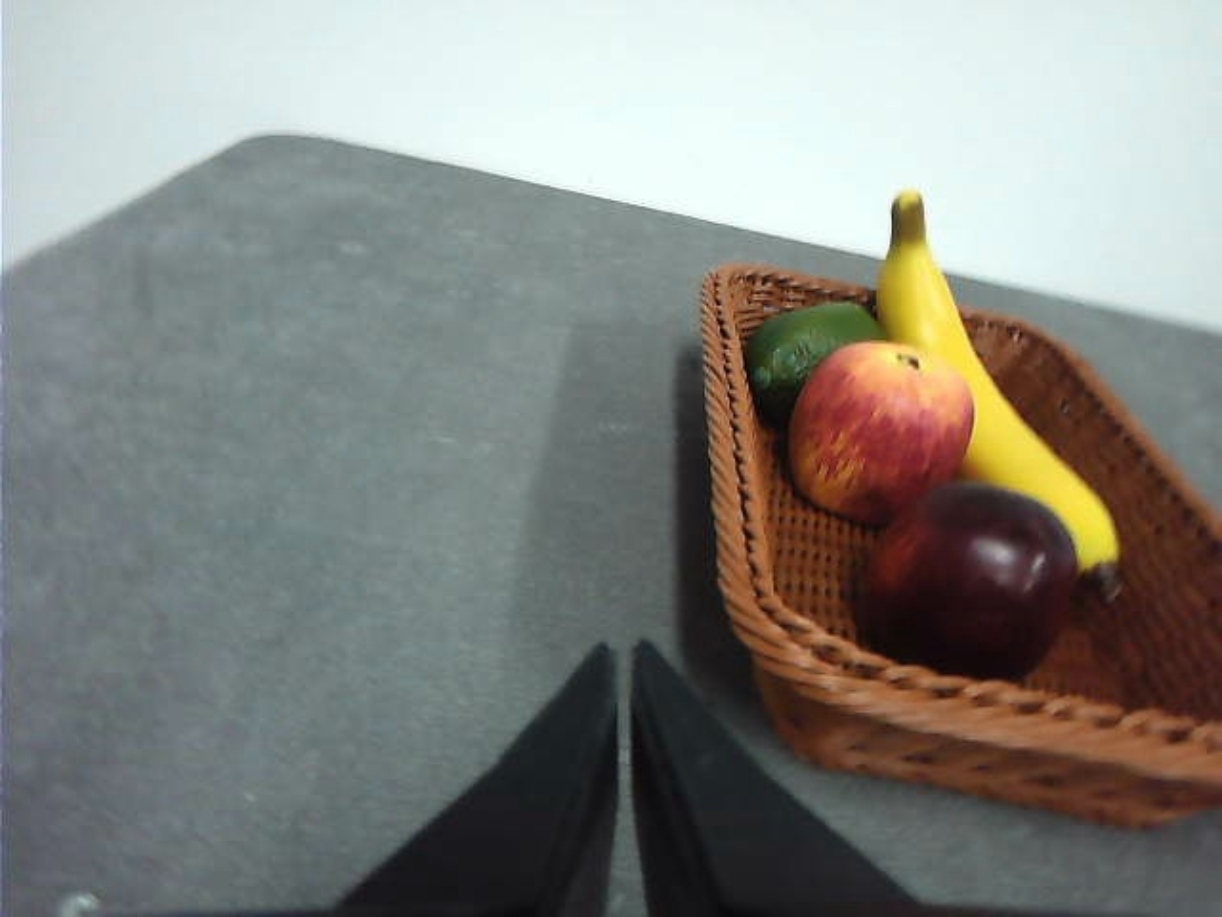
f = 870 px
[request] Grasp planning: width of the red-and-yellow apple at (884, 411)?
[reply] 6.5 centimetres
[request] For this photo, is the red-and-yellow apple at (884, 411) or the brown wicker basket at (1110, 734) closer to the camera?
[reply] the brown wicker basket
